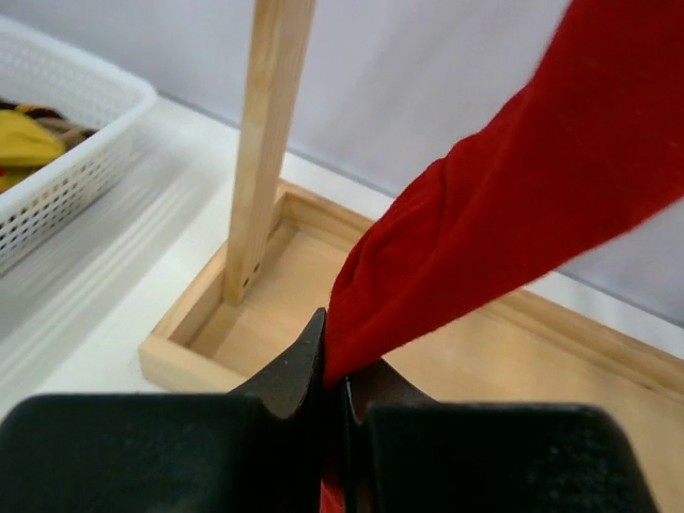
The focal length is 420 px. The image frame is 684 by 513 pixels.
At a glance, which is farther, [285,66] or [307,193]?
[307,193]

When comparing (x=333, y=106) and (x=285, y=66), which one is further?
(x=333, y=106)

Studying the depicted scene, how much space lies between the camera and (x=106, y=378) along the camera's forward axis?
1.060 ft

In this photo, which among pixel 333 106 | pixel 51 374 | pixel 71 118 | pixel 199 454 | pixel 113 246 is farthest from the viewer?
pixel 333 106

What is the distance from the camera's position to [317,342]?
0.367 ft

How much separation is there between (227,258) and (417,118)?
1.023ft

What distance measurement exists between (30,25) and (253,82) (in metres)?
0.620

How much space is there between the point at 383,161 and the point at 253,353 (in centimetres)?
33.2

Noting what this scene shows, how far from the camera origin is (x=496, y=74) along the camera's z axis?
18.10 inches

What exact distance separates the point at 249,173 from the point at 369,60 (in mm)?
298

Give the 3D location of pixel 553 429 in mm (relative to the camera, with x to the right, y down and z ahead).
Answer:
(16, 13, 32)

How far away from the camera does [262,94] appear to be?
23.7 centimetres

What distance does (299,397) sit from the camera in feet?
0.250

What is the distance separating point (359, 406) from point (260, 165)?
0.227m

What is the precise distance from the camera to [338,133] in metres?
0.574

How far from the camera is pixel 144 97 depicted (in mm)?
402

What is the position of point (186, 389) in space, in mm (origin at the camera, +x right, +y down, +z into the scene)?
(-117, 97, 313)

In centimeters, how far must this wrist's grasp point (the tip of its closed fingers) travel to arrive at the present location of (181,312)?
21.0

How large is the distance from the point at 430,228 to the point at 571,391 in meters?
0.417

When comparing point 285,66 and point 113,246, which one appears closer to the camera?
point 285,66

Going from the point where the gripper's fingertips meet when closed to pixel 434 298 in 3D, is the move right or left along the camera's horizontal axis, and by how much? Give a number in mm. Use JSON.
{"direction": "right", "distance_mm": 22}

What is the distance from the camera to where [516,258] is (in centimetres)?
7.6

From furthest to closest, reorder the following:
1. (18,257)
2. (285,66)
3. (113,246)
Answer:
(113,246)
(18,257)
(285,66)

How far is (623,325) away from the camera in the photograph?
531 mm

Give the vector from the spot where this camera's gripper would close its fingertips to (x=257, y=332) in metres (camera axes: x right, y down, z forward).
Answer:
(-0.073, 0.046, 0.231)

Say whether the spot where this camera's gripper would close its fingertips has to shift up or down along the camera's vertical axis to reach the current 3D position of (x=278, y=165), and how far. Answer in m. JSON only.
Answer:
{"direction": "up", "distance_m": 0.091}

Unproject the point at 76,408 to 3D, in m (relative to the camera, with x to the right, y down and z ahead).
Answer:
(-0.021, 0.012, 0.033)
